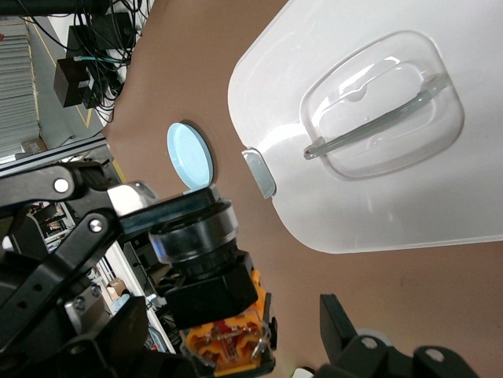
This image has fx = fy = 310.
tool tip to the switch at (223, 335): 48 mm
